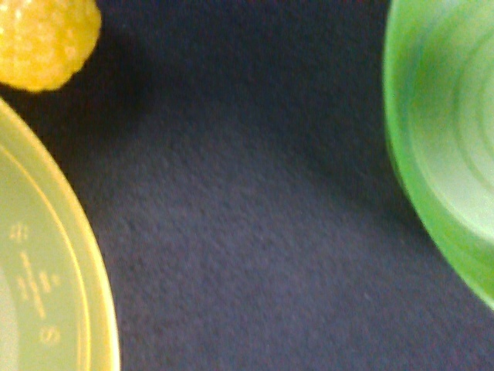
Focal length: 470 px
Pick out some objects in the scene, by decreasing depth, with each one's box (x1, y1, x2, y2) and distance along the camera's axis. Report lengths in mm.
green plastic bowl: [384, 0, 494, 308]; 138 mm
green plastic bowl: [0, 100, 120, 371]; 137 mm
yellow textured ball: [0, 0, 101, 92]; 115 mm

